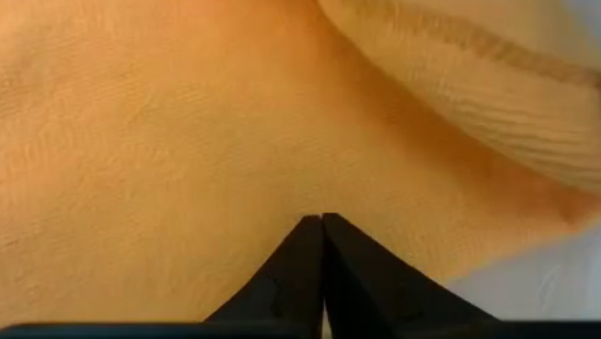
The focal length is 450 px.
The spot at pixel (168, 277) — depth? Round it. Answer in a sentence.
The distance from the camera to the spot at pixel (168, 277) is 11 centimetres.
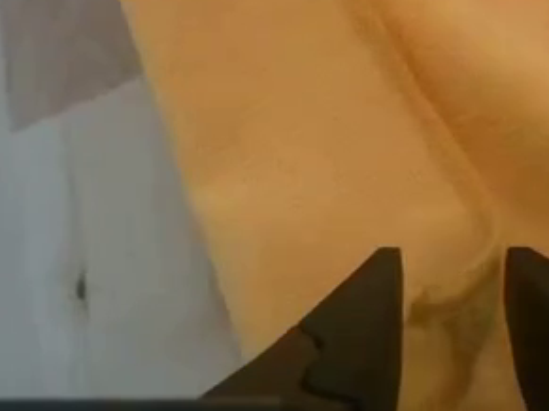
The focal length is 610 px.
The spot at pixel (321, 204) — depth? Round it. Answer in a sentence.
The distance from the camera to the spot at pixel (321, 204) is 13 centimetres.
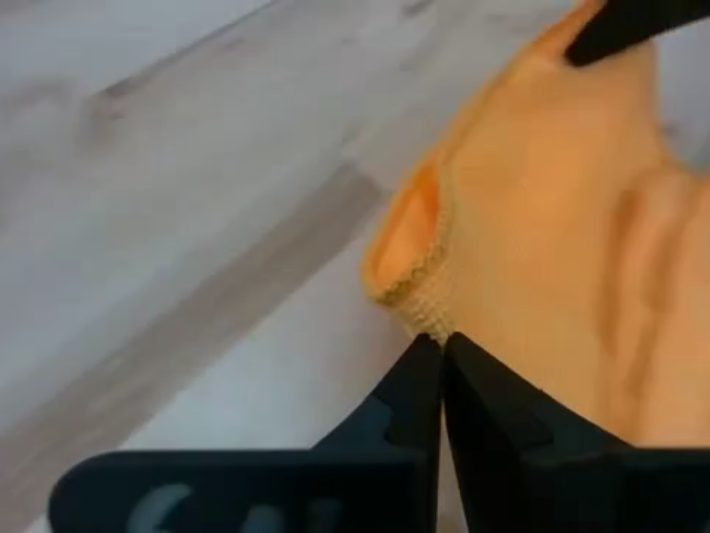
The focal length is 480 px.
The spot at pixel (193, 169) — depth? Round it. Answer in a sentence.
The distance from the camera to the spot at pixel (193, 169) is 21 centimetres.
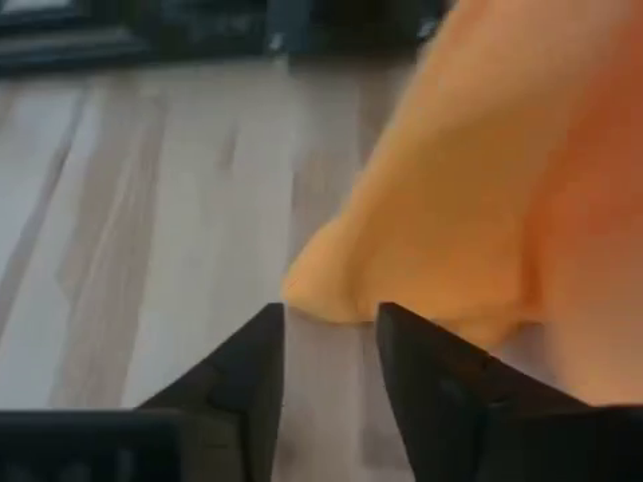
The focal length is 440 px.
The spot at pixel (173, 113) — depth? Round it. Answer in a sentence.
The distance from the camera to the spot at pixel (173, 113) is 32 centimetres.
